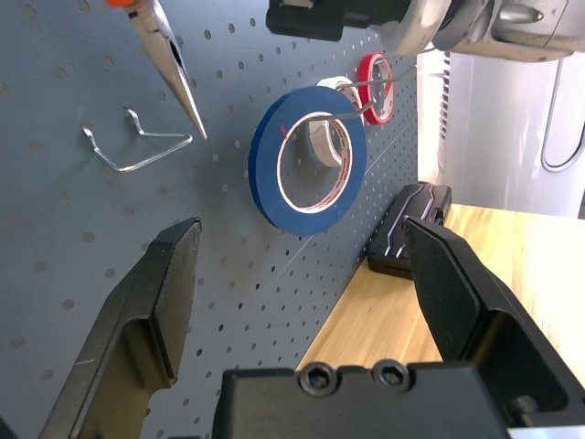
1. Report the point-to-point distance between the bare steel nose at (170, 68) and the spot at pixel (295, 419). Measure in cm. No need to be exact. Leave out the unit.
14
2. Estimate the real-world distance between the spot at pixel (16, 263) and the spot at pixel (377, 112). Measure in cm. No need to be exact. Leave out the unit.
41
3. Let me know the depth of the spot at pixel (295, 419). Measure in cm. No need to be exact. Leave out the unit.
6
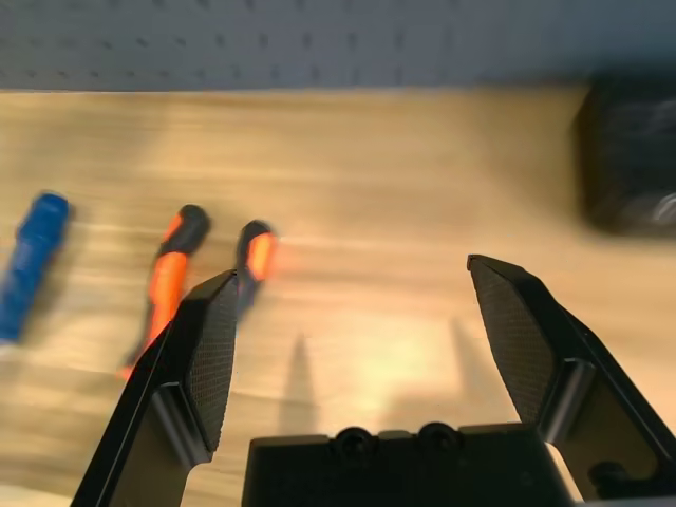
4. Report the point-to-point distance between the pliers at (174, 286) and the spot at pixel (407, 333). Measure in cm. No need to be exact. Leave out the unit.
13
5. Estimate the real-world distance between the spot at pixel (35, 89) and the spot at pixel (229, 179). Measure in cm. No need to be exact. Leave out the unit.
20
6. Let me know the depth of the pliers at (174, 286). Measure in cm. No need to be exact. Leave out the unit.
23
